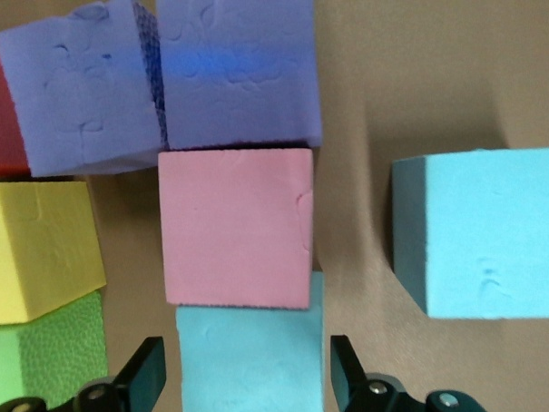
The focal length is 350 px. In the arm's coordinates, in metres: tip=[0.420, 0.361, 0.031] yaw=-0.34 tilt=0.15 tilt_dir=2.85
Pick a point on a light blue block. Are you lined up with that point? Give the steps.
Light blue block: at (250, 367)
Going straight down, the gripper lands at: (247, 347)
Gap right in the image ≈ 0.005 m
Gap up in the image ≈ 0.003 m
Image right, in the arm's axes = (cos(yaw), sin(yaw)) = (cos(-0.34), sin(-0.34)) = (0.943, -0.333)
Image up, in the arm's axes = (-sin(yaw), cos(yaw)) = (0.333, 0.943)
Move = gap right × image right + gap up × image up = 0.005 × (0.943, -0.333) + 0.003 × (0.333, 0.943) = (0.006, 0.001) m
Goal = tip + move = (0.420, 0.361) + (0.006, 0.001) = (0.426, 0.362) m
Length of the move = √(0.006² + 0.001²) = 0.006 m
Lined up (within 0.02 m)? 0.006 < 0.02, so yes
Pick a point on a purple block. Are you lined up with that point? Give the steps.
Purple block: at (238, 68)
Going straight down, the gripper lands at: (247, 347)
Gap right in the image ≈ 0.003 m
Gap up in the image ≈ 0.120 m
Image right, in the arm's axes = (cos(yaw), sin(yaw)) = (cos(-0.34), sin(-0.34)) = (0.943, -0.333)
Image up, in the arm's axes = (-sin(yaw), cos(yaw)) = (0.333, 0.943)
Move = gap right × image right + gap up × image up = 0.003 × (0.943, -0.333) + 0.120 × (0.333, 0.943) = (0.043, 0.112) m
Goal = tip + move = (0.420, 0.361) + (0.043, 0.112) = (0.463, 0.473) m
Length of the move = √(0.043² + 0.112²) = 0.120 m
Lined up (within 0.02 m)? 0.120 ≥ 0.02, so no
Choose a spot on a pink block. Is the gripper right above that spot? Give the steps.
Pink block: at (236, 227)
Going straight down, the gripper lands at: (247, 347)
Gap right in the image ≈ 0.001 m
Gap up in the image ≈ 0.060 m
Image right, in the arm's axes = (cos(yaw), sin(yaw)) = (cos(-0.34), sin(-0.34)) = (0.943, -0.333)
Image up, in the arm's axes = (-sin(yaw), cos(yaw)) = (0.333, 0.943)
Move = gap right × image right + gap up × image up = 0.001 × (0.943, -0.333) + 0.060 × (0.333, 0.943) = (0.021, 0.056) m
Goal = tip + move = (0.420, 0.361) + (0.021, 0.056) = (0.441, 0.417) m
Length of the move = √(0.021² + 0.056²) = 0.060 m
Lined up (within 0.02 m)? 0.060 ≥ 0.02, so no
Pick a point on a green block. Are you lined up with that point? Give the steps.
Green block: at (38, 367)
Going straight down, the gripper lands at: (247, 347)
Gap right in the image ≈ -0.103 m
Gap up in the image ≈ -0.012 m
Image right, in the arm's axes = (cos(yaw), sin(yaw)) = (cos(-0.34), sin(-0.34)) = (0.943, -0.333)
Image up, in the arm's axes = (-sin(yaw), cos(yaw)) = (0.333, 0.943)
Move = gap right × image right + gap up × image up = -0.103 × (0.943, -0.333) + (-0.012) × (0.333, 0.943) = (-0.101, 0.023) m
Goal = tip + move = (0.420, 0.361) + (-0.101, 0.023) = (0.319, 0.384) m
Length of the move = √((-0.101)² + 0.023²) = 0.104 m
Lined up (within 0.02 m)? 0.104 ≥ 0.02, so no
